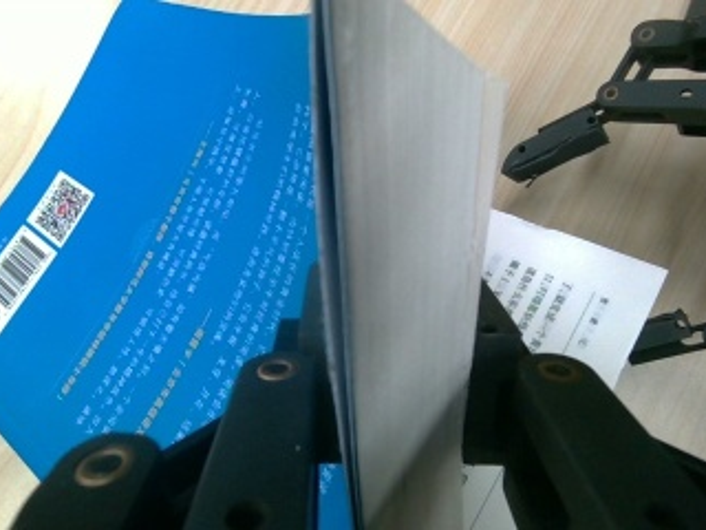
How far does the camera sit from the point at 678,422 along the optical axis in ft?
0.696

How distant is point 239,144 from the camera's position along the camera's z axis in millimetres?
239

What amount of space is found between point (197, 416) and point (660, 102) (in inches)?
8.73

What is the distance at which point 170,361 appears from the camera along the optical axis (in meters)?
0.216

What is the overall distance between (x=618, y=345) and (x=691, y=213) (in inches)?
4.80

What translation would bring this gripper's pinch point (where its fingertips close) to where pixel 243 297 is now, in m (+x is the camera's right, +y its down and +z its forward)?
(-0.058, 0.007, 0.108)

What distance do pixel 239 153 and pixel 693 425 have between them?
9.58 inches

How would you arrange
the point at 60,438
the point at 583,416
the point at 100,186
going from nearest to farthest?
1. the point at 583,416
2. the point at 60,438
3. the point at 100,186

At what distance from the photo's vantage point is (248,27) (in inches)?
9.99

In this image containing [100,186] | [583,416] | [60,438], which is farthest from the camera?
[100,186]

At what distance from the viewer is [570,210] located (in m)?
0.235

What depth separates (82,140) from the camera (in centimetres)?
24.3

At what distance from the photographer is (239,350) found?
217 mm

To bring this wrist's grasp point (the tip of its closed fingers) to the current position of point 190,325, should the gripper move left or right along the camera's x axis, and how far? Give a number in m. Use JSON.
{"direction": "left", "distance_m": 0.082}

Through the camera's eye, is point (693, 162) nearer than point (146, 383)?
No

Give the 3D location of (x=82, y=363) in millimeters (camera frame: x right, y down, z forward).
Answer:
(-125, 45, 218)

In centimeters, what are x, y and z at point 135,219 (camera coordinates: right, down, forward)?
(-10.7, -2.2, 23.2)

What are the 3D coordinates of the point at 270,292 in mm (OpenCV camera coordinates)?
(-39, 13, 222)

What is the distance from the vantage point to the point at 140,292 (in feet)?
0.735

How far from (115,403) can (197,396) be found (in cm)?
3.8

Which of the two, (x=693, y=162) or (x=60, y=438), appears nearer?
(x=60, y=438)

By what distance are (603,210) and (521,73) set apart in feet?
0.269

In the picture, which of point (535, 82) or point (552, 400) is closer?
point (552, 400)

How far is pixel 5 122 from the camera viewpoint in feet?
0.815

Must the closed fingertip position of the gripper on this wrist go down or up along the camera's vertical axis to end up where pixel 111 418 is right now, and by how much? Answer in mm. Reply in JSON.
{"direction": "down", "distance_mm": 61}

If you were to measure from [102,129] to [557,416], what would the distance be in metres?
0.256

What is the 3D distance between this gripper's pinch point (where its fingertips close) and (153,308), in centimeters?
14.9
